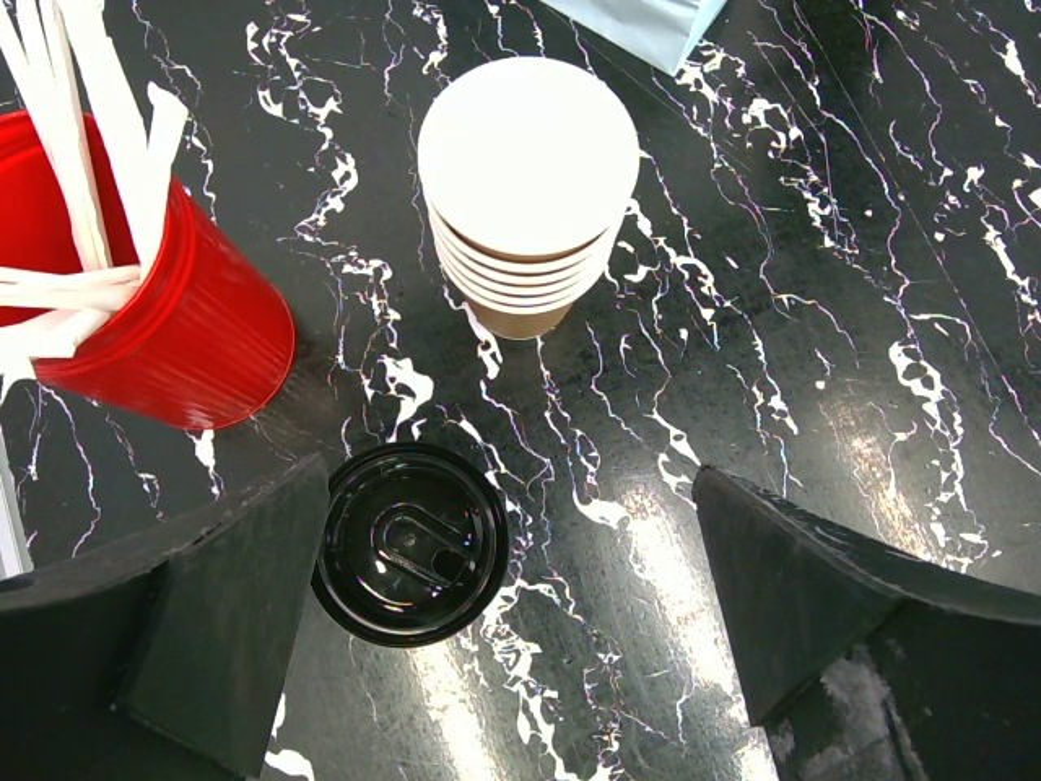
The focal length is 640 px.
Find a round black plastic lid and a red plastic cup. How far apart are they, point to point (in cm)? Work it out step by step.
Round black plastic lid: at (410, 568), depth ≈ 28.5 cm
Red plastic cup: at (197, 350), depth ≈ 28.8 cm
Offset in the image plane ≈ 13.9 cm
Depth offset = 28.8 − 28.5 = 0.3 cm
Total distance = √(offset in the image plane² + depth offset²) = √(13.9² + 0.3²) = 13.9 cm
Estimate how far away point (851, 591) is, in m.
0.082
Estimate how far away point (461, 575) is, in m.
0.285
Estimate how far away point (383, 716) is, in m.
0.348
